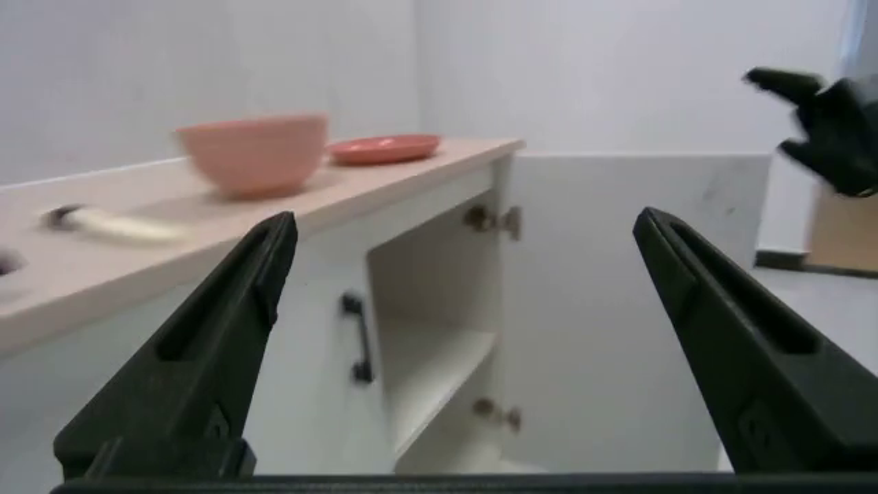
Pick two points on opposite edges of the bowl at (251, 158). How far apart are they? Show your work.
Physical size ~ 12.4 cm
Opposite edges: (194, 164), (322, 152)
Size in the image = sqrt((322 - 194)**2 + (164 - 152)**2) = 129 px
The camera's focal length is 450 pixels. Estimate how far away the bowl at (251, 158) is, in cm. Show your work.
Depth = focal length * physical size / size in the image = 450 * 12.4 / 129 = 43.3 cm
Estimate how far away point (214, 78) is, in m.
0.963
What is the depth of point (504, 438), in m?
0.946
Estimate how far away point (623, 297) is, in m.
0.774
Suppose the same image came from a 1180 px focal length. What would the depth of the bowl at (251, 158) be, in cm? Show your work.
Depth = focal length * physical size / size in the image = 1180 * 12.4 / 129 = 113.4 cm
